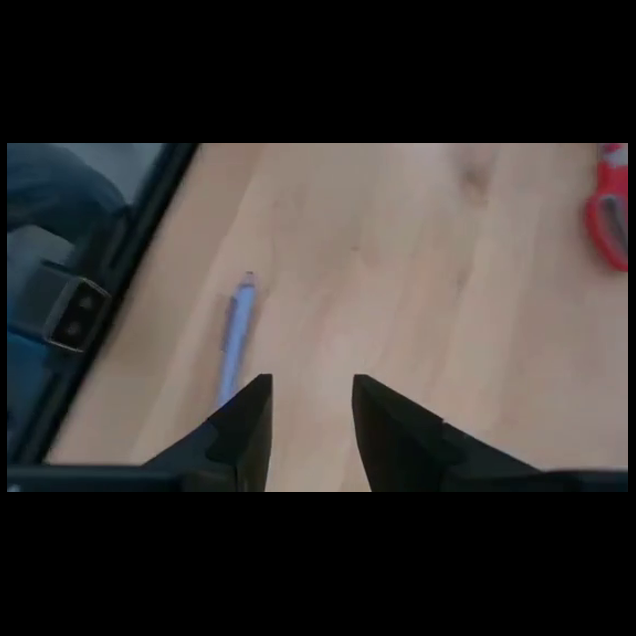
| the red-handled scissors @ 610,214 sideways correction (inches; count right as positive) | 10.5 |
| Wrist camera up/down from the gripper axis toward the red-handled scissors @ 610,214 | up |
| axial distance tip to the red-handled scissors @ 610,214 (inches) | 8.3 |
